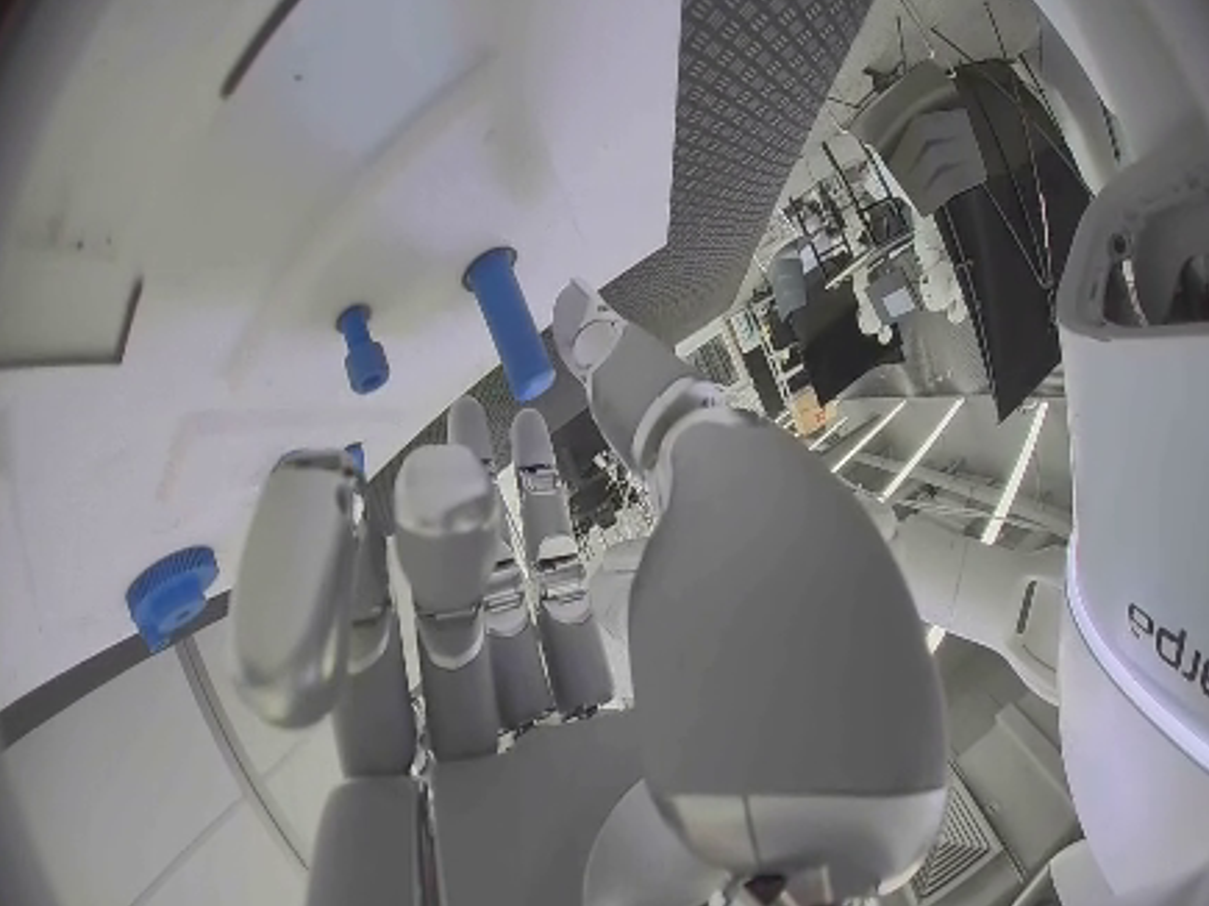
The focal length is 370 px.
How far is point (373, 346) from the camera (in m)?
0.096
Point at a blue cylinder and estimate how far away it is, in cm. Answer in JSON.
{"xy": [496, 284], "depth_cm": 11.7}
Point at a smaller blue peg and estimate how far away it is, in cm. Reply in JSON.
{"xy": [365, 362], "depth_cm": 9.4}
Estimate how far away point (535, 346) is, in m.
0.121
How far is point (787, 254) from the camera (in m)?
1.666
